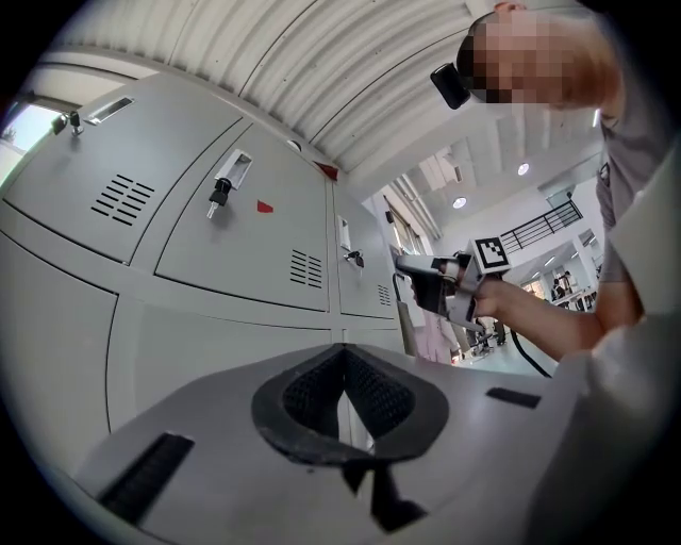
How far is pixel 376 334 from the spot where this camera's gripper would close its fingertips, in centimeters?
30.0

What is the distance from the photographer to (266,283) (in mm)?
214

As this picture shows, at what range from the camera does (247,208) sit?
0.735 feet

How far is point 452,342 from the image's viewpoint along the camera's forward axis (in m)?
1.075

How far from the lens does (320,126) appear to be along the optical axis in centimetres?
108.1

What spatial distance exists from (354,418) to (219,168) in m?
0.502

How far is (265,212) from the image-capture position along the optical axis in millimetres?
249

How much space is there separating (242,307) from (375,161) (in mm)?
1551

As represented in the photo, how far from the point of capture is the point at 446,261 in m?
0.238

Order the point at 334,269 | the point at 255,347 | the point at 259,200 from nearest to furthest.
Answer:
1. the point at 255,347
2. the point at 259,200
3. the point at 334,269

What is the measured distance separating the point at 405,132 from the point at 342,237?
1418mm

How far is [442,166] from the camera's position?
3.250 metres

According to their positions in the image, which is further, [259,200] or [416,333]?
[416,333]

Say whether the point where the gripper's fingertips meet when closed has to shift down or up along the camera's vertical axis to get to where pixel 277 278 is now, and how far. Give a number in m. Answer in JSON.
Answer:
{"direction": "up", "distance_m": 0.042}

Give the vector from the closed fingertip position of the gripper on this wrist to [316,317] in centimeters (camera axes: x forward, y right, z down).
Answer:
(15.2, -5.1, 2.6)

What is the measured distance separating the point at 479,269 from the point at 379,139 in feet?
5.141

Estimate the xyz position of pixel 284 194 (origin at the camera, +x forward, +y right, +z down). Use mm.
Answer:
(299, -117, -156)

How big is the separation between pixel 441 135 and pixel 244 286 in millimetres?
1615

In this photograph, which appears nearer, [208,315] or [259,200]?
[208,315]

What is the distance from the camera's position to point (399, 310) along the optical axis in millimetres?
954

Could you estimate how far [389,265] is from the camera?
1.625 m

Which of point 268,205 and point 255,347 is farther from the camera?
point 268,205

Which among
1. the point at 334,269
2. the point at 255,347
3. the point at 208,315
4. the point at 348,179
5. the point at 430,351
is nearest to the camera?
the point at 208,315

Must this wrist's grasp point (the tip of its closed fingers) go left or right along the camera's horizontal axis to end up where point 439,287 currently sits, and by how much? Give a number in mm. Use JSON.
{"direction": "right", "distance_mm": 164}

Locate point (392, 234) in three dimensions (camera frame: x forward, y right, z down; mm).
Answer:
(2080, 669, -488)

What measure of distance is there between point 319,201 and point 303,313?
284mm

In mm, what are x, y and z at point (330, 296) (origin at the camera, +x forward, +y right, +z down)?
(305, -23, 49)
